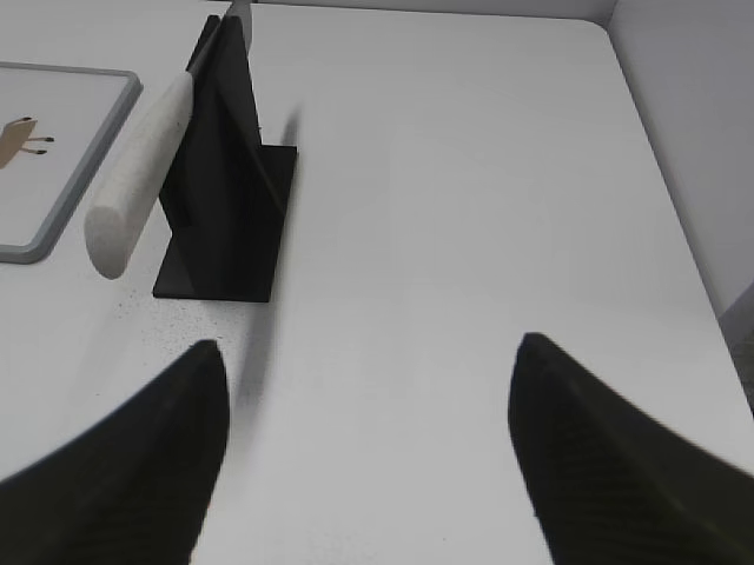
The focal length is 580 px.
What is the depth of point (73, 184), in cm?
45.0
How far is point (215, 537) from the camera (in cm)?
30.3
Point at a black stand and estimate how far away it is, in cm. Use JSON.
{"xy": [226, 188], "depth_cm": 37.9}
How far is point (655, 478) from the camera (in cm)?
7.0
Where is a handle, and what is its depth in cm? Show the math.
Pixel: (124, 200)
Edge pixels: (116, 161), (162, 182)
Size in pixels = sqrt((162 - 116)^2 + (182 - 161)^2) = 51 px
Real size: about 2.2 cm
Distance = focal length * real size / size in pixels = 580 * 2.2 / 51 = 25.0 cm
